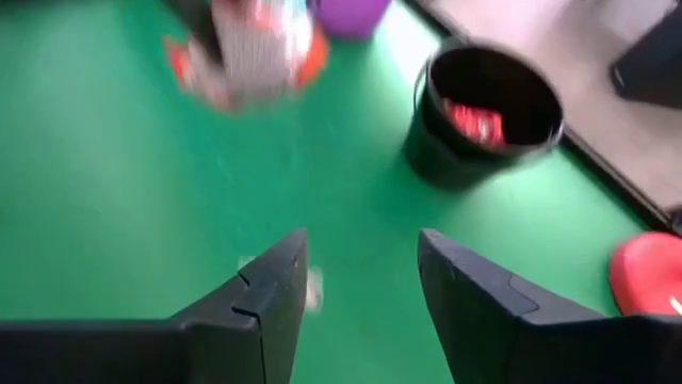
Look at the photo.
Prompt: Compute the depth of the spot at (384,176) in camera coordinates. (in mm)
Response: About 410 mm from the camera.

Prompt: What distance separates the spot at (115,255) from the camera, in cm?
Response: Roughly 31.4 cm.

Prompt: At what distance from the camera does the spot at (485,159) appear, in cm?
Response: It's roughly 33.1 cm from the lens.

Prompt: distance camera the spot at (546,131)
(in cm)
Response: Approximately 35.4 cm.

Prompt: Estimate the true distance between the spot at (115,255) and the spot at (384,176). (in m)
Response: Just about 0.284 m.

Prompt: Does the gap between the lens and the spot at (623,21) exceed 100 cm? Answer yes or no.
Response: yes

